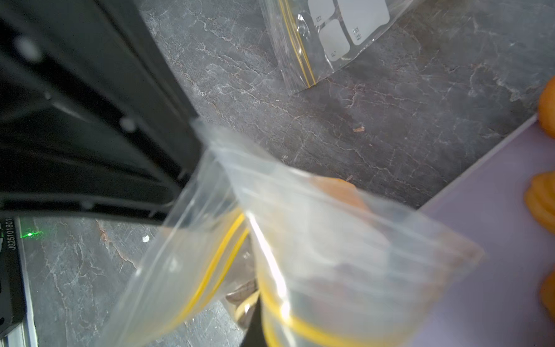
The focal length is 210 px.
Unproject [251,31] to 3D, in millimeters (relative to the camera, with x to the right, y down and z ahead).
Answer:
(-28, -145, 224)

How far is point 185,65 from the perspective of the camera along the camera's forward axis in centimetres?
24.1

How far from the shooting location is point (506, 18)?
0.160 metres

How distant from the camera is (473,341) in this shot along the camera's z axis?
0.436 ft

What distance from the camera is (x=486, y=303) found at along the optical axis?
5.28 inches

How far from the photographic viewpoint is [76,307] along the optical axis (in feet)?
0.717

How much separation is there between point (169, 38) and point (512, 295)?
0.382 m

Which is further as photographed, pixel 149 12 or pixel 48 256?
pixel 149 12

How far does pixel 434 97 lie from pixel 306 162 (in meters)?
0.112

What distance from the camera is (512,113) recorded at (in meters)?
0.148

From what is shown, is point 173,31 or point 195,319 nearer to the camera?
point 195,319

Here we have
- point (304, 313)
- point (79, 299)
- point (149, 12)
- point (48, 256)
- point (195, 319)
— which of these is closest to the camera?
point (304, 313)

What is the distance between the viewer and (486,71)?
158mm

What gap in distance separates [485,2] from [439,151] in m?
0.126

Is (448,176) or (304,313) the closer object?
(304,313)

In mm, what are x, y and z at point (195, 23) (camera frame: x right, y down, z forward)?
(-100, -171, 249)

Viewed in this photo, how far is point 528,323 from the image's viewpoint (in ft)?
0.419

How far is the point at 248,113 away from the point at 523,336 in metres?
0.241

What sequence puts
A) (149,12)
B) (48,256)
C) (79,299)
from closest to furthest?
1. (79,299)
2. (48,256)
3. (149,12)

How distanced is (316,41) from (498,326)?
22.4cm

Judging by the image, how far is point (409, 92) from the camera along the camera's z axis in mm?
170

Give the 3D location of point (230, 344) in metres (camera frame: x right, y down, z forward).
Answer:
(-0.037, 0.126, 0.172)

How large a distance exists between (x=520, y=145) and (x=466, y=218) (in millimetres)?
60
